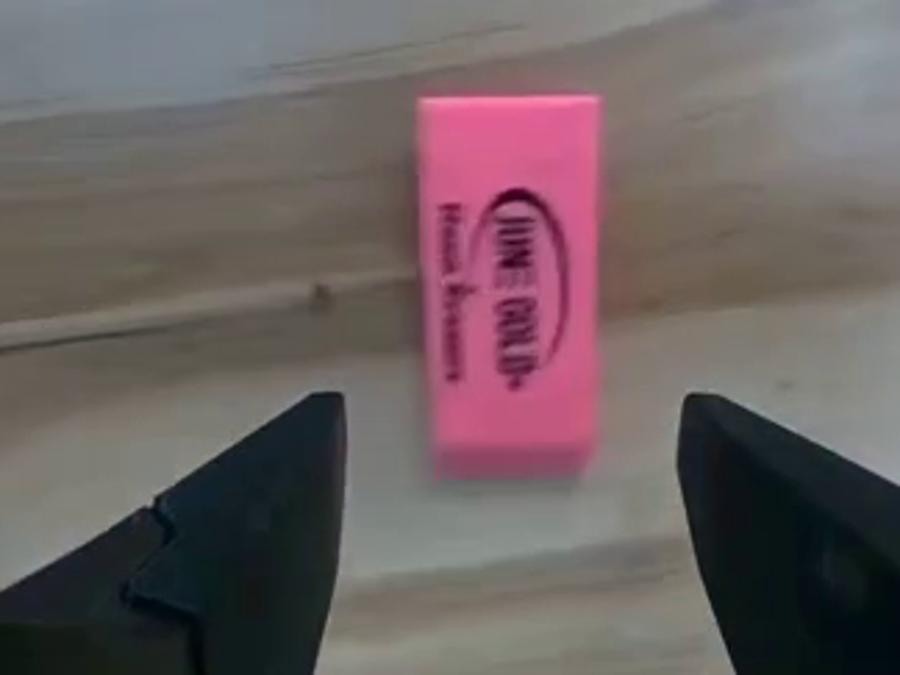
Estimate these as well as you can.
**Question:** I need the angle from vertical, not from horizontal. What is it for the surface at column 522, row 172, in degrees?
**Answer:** ~88°

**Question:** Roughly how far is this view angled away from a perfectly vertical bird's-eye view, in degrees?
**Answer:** ~19°

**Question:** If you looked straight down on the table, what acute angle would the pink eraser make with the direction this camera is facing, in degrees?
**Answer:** ~0°

